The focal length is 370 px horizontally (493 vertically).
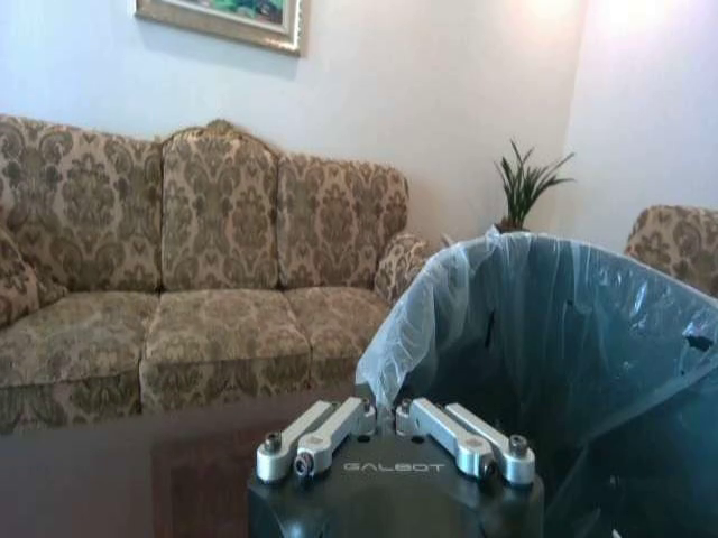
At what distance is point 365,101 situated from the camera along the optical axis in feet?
7.544

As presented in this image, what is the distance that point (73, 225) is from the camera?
1.535 m

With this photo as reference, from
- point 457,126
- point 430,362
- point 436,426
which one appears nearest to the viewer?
point 436,426

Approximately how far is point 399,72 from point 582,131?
1629 mm

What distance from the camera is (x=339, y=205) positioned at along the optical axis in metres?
1.987

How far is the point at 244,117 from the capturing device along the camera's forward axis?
204.1cm

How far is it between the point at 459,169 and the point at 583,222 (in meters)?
1.135

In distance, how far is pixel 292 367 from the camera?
133.8 cm

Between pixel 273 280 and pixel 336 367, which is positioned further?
pixel 273 280

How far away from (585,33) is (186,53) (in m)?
2.913

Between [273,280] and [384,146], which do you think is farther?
[384,146]

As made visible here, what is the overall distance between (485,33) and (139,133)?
2.235m

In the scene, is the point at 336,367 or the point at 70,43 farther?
the point at 70,43

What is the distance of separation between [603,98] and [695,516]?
3178mm

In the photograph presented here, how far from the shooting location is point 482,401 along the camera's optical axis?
1.025 ft

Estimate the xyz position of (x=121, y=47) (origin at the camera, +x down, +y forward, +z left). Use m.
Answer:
(-0.818, 1.778, 1.175)

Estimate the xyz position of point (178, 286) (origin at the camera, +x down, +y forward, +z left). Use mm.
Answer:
(54, 1707, 860)

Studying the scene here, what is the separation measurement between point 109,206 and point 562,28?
317.6 cm

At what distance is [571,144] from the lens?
299.9cm

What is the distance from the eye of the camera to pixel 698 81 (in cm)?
224.4

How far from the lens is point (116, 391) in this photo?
1.142 metres

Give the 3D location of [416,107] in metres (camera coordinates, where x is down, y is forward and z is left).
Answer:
(-0.824, 2.443, -0.363)

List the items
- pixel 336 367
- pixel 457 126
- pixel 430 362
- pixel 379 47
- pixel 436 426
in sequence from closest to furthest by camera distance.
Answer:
pixel 436 426 → pixel 430 362 → pixel 336 367 → pixel 379 47 → pixel 457 126
